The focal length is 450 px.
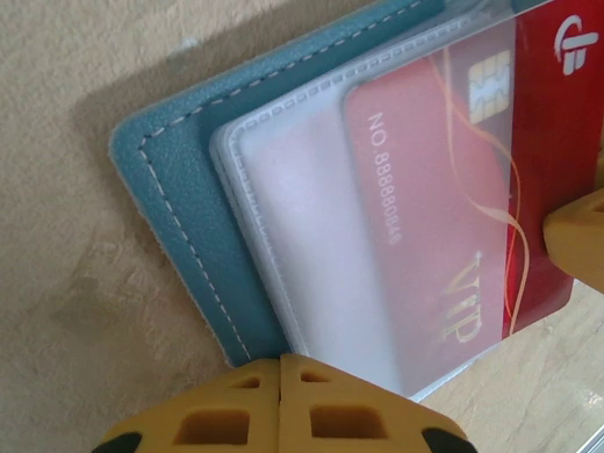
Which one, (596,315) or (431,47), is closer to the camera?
(431,47)

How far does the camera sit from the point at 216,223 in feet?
0.229

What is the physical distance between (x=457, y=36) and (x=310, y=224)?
0.038 meters

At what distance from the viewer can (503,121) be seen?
0.274 feet

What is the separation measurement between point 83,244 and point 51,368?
0.91 inches

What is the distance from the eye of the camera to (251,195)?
0.067 m

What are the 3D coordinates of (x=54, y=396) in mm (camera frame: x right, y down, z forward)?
(-42, 29, 75)

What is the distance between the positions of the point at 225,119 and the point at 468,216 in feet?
0.176

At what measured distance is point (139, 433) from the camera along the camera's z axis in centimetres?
6.4

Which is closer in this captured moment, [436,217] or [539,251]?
[436,217]

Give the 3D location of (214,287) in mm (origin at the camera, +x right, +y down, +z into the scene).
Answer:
(-15, 10, 76)

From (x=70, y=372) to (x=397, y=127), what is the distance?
68 millimetres

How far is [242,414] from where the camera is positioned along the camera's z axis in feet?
0.237

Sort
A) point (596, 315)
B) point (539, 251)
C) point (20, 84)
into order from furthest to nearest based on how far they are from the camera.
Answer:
1. point (596, 315)
2. point (539, 251)
3. point (20, 84)

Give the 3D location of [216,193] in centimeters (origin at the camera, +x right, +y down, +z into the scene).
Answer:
(-1.3, -0.5, 6.8)

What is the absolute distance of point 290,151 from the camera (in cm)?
6.7

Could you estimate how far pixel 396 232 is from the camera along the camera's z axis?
0.085 m

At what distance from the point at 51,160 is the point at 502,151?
0.078 meters

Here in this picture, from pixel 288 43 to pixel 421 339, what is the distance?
71mm

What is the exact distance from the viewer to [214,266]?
7.3 cm

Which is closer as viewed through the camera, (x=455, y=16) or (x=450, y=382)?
(x=455, y=16)

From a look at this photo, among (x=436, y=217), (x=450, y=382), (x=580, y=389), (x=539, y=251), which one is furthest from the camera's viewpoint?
(x=580, y=389)

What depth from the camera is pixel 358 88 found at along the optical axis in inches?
2.65
